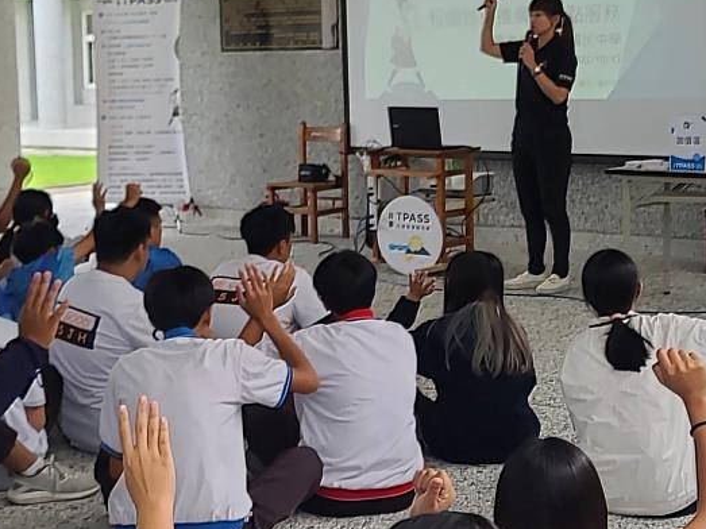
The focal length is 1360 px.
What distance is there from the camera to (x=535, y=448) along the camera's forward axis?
1874mm

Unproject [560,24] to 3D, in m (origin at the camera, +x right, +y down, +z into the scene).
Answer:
(1.00, -1.15, 6.51)

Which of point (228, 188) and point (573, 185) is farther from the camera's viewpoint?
point (228, 188)

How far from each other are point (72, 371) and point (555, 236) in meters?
3.16

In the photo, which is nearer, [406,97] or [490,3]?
[490,3]

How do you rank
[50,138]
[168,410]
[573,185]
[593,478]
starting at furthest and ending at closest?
[50,138] > [573,185] > [168,410] > [593,478]

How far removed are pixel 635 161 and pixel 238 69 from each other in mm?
3148

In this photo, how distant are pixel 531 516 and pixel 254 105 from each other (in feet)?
25.0

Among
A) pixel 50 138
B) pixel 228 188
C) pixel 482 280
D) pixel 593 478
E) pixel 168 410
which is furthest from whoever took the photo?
pixel 50 138

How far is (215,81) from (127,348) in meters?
5.62

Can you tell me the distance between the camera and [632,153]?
7471 millimetres

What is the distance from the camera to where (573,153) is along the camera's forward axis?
7.71 metres

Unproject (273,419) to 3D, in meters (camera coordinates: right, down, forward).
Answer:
(-0.22, 0.43, 3.80)

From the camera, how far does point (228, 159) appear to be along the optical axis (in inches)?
372

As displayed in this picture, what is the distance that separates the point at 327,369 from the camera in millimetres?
3496

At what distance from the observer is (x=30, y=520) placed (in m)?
3.66

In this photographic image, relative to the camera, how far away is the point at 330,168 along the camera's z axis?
888cm

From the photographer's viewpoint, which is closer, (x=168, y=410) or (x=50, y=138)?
(x=168, y=410)

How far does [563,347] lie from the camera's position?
18.1 ft

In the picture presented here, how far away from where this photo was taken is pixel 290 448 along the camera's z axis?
11.8ft

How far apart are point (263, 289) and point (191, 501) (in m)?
0.51

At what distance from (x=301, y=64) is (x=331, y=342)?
223 inches

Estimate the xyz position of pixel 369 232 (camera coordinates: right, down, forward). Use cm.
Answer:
(9, -18, 785)
